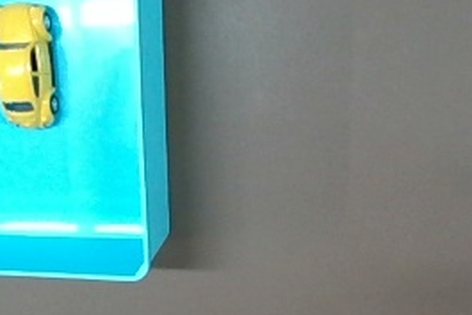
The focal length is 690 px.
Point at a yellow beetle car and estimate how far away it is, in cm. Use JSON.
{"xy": [27, 96], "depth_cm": 58.3}
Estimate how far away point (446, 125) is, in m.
0.595
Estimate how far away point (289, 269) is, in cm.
64.0
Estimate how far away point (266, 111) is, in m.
0.605
